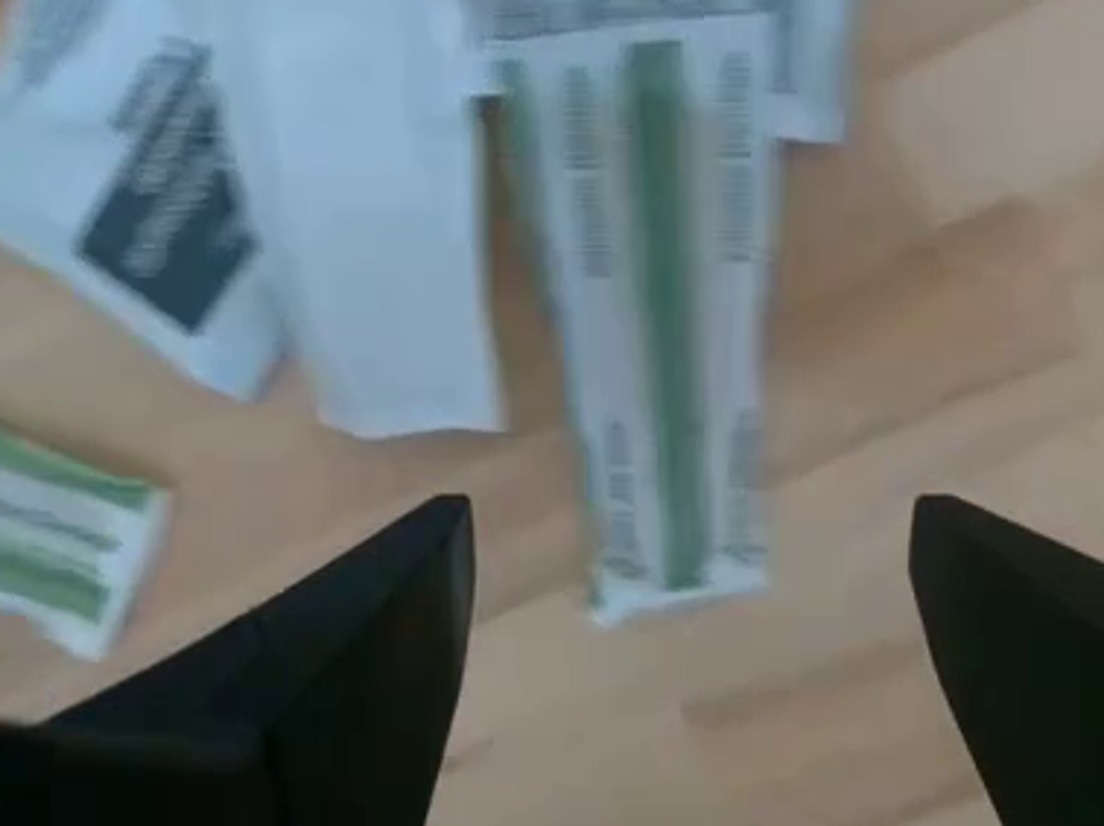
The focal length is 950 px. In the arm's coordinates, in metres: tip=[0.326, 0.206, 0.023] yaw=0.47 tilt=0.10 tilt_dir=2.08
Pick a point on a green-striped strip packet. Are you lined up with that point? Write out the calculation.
Green-striped strip packet: pixel (658, 345)
Spot straight below the gripper: (687, 453)
Offset right in the image ~ -0.005 m
Offset up in the image ~ 0.017 m
Image right, in the arm's axes = (cos(yaw), sin(yaw)) = (cos(0.47), sin(0.47)) = (0.892, 0.453)
Image up, in the arm's axes = (-sin(yaw), cos(yaw)) = (-0.453, 0.892)
Move = offset right * image right + offset up * image up = -0.005 * (0.892, 0.453) + 0.017 * (-0.453, 0.892) = (-0.012, 0.013) m
New position = tip + move = (0.326, 0.206) + (-0.012, 0.013) = (0.314, 0.219) m
Distance to move = sqrt((-0.012)**2 + 0.013**2) = 0.018 m
Lined up (within 0.02 m)? 0.018 < 0.02, so yes
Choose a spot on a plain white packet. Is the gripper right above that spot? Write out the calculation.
Plain white packet: pixel (346, 167)
Spot straight below the gripper: (687, 453)
Offset right in the image ~ -0.047 m
Offset up in the image ~ 0.042 m
Image right, in the arm's axes = (cos(yaw), sin(yaw)) = (cos(0.47), sin(0.47)) = (0.892, 0.453)
Image up, in the arm's axes = (-sin(yaw), cos(yaw)) = (-0.453, 0.892)
Move = offset right * image right + offset up * image up = -0.047 * (0.892, 0.453) + 0.042 * (-0.453, 0.892) = (-0.061, 0.016) m
New position = tip + move = (0.326, 0.206) + (-0.061, 0.016) = (0.265, 0.222) m
Distance to move = sqrt((-0.061)**2 + 0.016**2) = 0.063 m
Lined up (within 0.02 m)? 0.063 >= 0.02, so no
